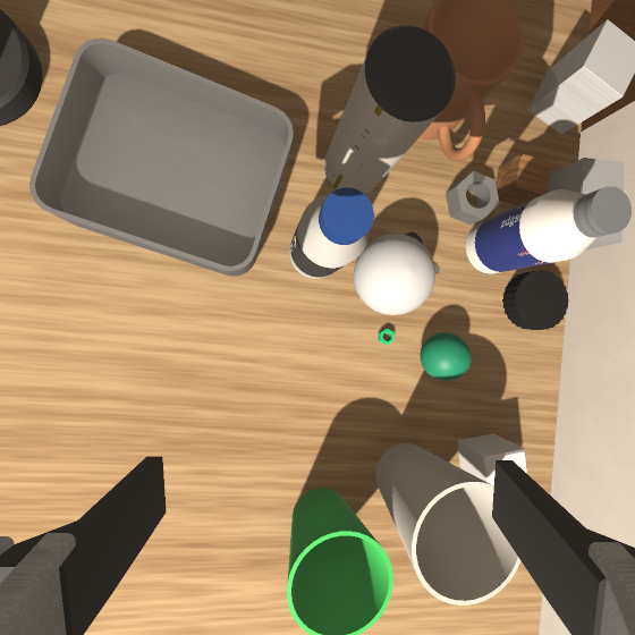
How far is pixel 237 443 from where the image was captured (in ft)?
1.020

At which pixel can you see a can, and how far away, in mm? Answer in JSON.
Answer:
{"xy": [389, 106], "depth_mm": 195}

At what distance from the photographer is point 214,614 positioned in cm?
30.8

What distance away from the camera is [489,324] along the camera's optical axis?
349 mm

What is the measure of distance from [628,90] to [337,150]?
75.81 inches

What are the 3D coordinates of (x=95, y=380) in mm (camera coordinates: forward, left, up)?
(293, 181, -51)

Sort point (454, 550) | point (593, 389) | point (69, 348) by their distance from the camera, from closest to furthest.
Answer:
1. point (454, 550)
2. point (69, 348)
3. point (593, 389)

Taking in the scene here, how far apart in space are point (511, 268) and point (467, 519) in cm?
21.0

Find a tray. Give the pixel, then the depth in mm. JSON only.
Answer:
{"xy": [162, 159], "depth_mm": 298}

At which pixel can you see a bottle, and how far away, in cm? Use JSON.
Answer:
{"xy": [331, 233], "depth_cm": 20.1}

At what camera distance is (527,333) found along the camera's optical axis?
1.166 ft

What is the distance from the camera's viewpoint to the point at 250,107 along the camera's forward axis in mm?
285

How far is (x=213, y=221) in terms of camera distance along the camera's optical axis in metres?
0.305

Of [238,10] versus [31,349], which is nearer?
[31,349]

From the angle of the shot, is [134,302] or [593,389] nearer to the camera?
[134,302]

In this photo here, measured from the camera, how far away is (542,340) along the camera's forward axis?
358 mm

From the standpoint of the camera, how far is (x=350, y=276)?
327 mm

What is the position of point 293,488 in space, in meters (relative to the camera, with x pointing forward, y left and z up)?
(0.319, 0.022, -0.151)

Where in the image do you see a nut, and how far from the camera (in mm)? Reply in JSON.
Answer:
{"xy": [390, 336], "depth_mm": 329}

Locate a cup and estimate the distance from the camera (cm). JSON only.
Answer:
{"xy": [451, 527], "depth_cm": 28.7}

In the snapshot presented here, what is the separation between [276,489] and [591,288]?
74.8 cm

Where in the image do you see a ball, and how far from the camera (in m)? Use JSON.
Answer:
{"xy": [395, 274], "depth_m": 0.266}

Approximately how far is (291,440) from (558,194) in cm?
28.4
